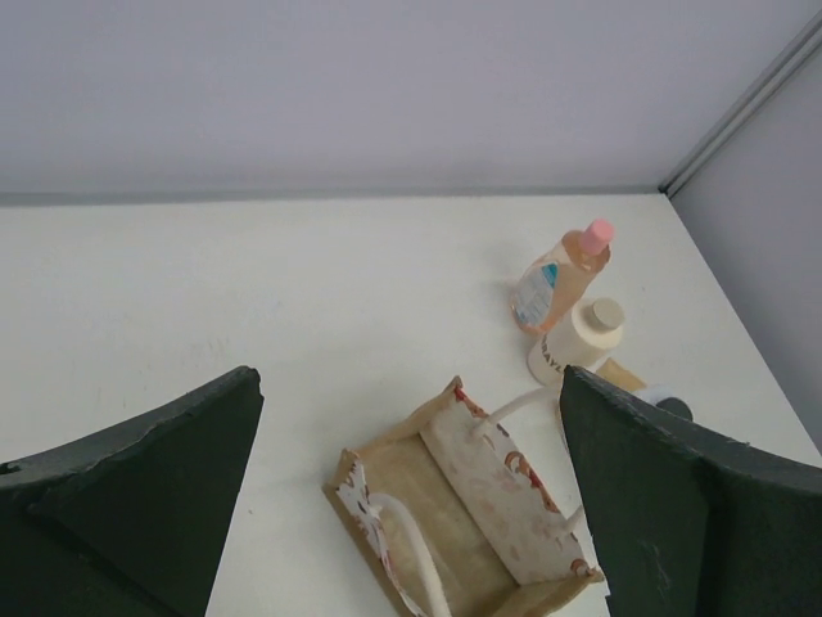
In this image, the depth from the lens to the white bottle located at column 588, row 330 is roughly 0.59 metres.
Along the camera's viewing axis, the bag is 0.57 metres out.
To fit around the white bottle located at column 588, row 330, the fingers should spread 0.07 metres.
